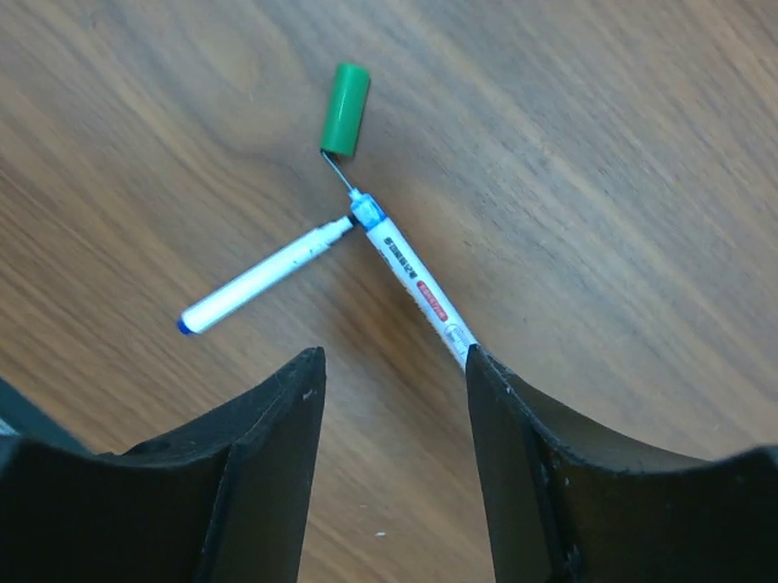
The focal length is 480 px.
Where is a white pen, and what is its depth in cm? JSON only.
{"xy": [287, 260], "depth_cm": 18.7}
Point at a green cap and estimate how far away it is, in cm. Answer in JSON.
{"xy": [353, 78], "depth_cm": 16.7}
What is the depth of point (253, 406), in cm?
9.6
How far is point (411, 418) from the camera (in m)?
0.21
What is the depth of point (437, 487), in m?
0.22
